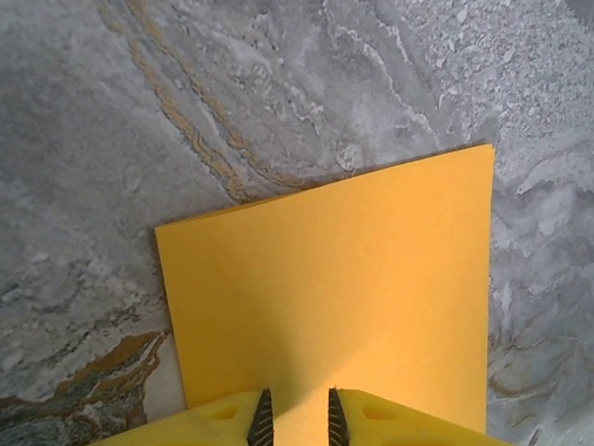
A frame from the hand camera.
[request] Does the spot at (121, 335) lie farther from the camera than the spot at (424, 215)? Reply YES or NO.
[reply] NO
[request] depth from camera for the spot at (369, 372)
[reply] approximately 11.0 centimetres
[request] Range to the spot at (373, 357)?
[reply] approximately 11.1 centimetres
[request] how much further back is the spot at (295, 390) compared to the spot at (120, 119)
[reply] approximately 2.8 centimetres
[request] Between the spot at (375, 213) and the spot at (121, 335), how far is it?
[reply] approximately 5.9 centimetres
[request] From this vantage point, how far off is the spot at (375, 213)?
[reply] approximately 10.4 centimetres
